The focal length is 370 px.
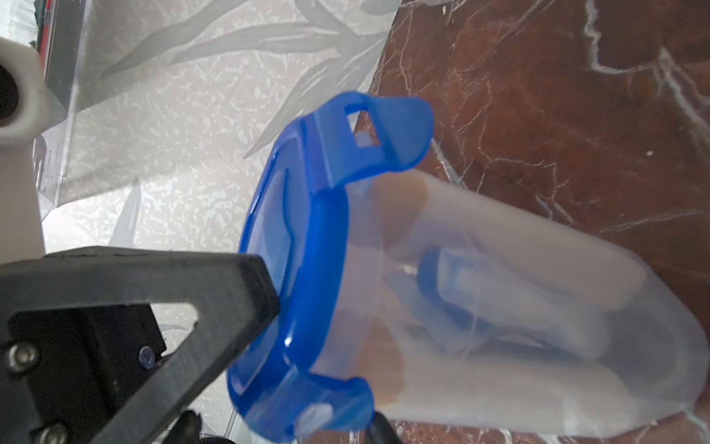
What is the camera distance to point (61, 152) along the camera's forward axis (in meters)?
0.40

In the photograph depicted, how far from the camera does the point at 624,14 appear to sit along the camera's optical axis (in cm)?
20.2

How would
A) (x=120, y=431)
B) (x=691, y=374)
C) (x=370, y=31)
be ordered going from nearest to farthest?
(x=120, y=431)
(x=691, y=374)
(x=370, y=31)

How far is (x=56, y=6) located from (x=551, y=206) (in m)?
0.40

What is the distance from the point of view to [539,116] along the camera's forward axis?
22.9 cm

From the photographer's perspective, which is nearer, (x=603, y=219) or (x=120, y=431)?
(x=120, y=431)

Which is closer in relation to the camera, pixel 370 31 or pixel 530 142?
pixel 530 142

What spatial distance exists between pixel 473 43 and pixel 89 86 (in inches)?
16.45

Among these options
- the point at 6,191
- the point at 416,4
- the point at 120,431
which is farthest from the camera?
the point at 416,4

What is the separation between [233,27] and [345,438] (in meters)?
0.43

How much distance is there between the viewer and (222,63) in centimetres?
43.3

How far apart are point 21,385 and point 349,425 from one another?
83mm

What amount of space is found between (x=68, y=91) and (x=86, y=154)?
0.08m

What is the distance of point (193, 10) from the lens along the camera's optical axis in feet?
1.31

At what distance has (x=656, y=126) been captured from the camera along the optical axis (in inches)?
7.06

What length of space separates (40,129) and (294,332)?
11.5 centimetres

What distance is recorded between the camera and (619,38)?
20.1 cm

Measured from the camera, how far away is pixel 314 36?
18.10 inches

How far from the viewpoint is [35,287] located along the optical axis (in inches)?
3.03

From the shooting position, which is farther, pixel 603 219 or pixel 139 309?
pixel 603 219

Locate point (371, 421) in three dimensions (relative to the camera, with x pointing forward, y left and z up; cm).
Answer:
(9.1, -0.3, -4.5)

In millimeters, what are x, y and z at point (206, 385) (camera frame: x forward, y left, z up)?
(83, 36, -36)

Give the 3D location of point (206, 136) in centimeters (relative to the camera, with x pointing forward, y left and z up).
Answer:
(45.9, 20.1, 10.7)
